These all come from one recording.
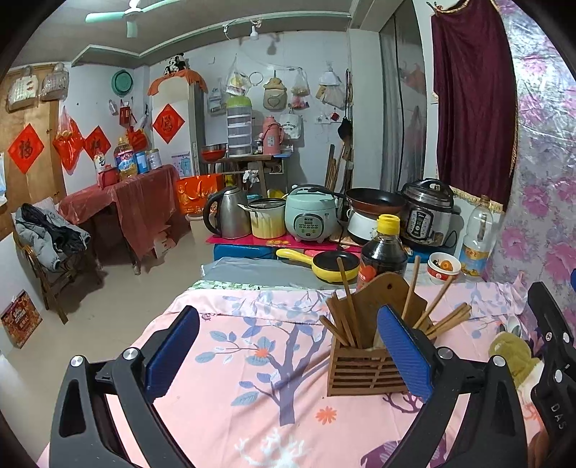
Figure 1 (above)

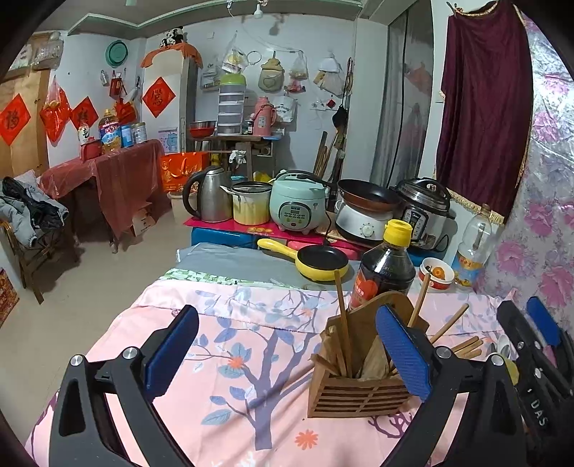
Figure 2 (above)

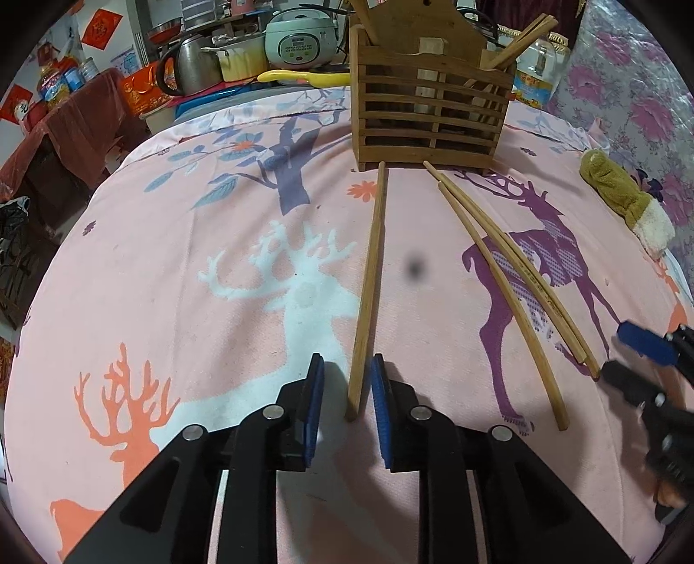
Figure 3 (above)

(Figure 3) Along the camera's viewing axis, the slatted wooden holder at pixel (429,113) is 18.5 cm out.
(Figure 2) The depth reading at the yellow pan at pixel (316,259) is 61.6 cm.
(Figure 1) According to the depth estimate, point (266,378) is 32.5 cm from the camera.
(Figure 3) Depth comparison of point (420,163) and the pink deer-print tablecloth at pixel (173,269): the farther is point (420,163).
